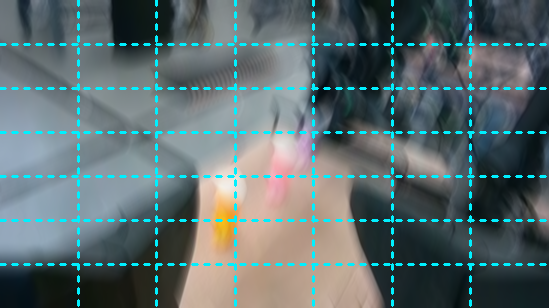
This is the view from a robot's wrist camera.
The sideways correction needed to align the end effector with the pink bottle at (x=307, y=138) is 2.6 inches to the right.
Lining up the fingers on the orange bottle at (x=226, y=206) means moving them 1.3 inches to the left and 4.4 inches down.
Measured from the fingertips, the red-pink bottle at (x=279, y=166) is 10.8 inches away.
